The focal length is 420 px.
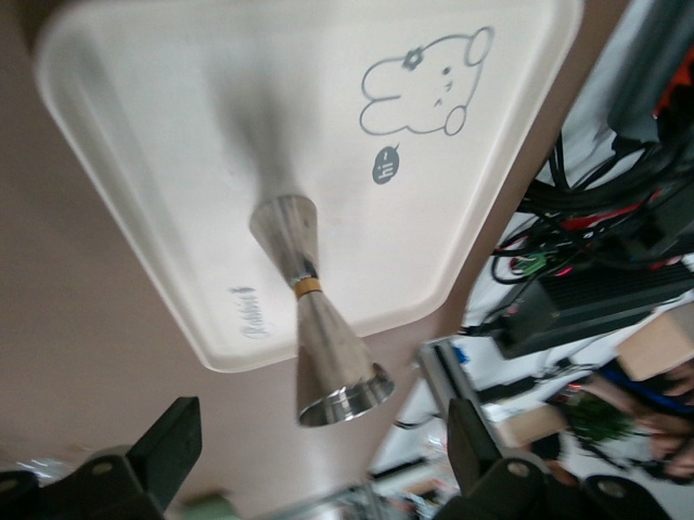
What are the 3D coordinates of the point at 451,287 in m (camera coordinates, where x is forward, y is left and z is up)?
(0.409, -0.098, -0.022)

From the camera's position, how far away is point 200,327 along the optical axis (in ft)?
1.039

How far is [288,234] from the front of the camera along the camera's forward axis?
225 mm

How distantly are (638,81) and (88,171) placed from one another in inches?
12.28

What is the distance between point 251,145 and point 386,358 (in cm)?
37.5

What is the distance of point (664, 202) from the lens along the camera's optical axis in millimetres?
356

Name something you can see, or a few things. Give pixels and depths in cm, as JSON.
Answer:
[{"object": "jigger", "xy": [315, 325], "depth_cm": 19.0}]

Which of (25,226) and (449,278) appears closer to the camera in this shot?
(25,226)

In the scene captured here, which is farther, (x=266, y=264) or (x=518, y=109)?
(x=266, y=264)

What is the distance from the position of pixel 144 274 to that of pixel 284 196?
0.099 m

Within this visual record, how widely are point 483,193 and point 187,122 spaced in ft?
0.639

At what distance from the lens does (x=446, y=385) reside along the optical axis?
19.53 inches

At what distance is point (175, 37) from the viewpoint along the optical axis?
150mm

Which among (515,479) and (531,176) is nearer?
(515,479)

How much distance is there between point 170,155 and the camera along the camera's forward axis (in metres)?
0.189

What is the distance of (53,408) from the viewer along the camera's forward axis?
35.0 centimetres

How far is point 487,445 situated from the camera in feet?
0.385

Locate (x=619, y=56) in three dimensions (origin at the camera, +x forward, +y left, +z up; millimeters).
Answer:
(244, -158, 122)
